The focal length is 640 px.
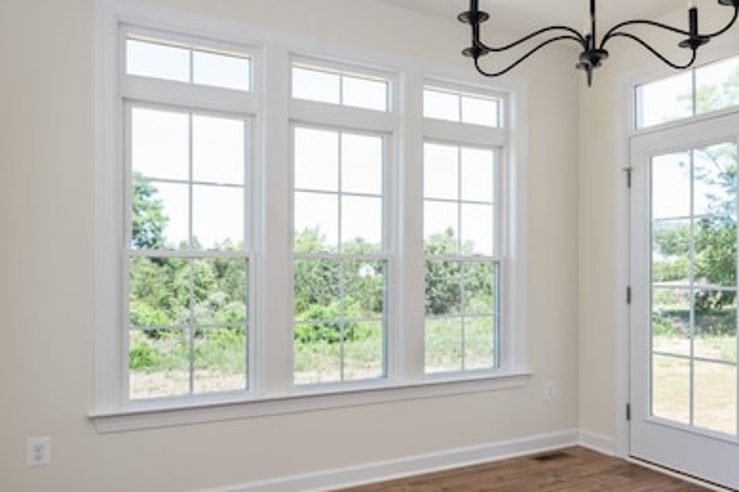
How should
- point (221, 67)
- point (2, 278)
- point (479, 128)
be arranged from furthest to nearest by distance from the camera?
point (479, 128), point (221, 67), point (2, 278)

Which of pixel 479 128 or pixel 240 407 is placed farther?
pixel 479 128

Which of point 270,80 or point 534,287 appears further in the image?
point 534,287

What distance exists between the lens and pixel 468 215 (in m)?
4.04

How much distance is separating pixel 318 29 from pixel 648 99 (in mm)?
2057

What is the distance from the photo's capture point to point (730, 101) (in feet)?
11.2

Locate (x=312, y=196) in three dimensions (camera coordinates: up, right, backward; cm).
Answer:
(27, -31, -354)

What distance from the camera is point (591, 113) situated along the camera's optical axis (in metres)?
4.27

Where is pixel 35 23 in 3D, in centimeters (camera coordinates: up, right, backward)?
(98, -147, -292)

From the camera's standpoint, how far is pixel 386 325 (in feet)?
12.3

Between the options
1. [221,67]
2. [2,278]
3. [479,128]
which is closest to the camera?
[2,278]

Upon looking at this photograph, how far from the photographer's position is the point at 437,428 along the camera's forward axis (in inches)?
150

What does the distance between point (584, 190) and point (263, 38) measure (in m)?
2.32

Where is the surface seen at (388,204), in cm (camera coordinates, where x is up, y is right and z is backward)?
(24, 12, -376)

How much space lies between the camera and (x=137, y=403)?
310 cm

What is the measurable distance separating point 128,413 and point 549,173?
2914 mm

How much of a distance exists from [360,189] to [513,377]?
1.56m

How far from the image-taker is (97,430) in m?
2.98

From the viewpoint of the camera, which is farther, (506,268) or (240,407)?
(506,268)

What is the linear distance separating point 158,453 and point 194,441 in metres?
0.17

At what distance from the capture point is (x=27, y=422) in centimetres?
286

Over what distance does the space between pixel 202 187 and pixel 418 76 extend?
4.70 feet

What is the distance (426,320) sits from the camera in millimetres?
3854
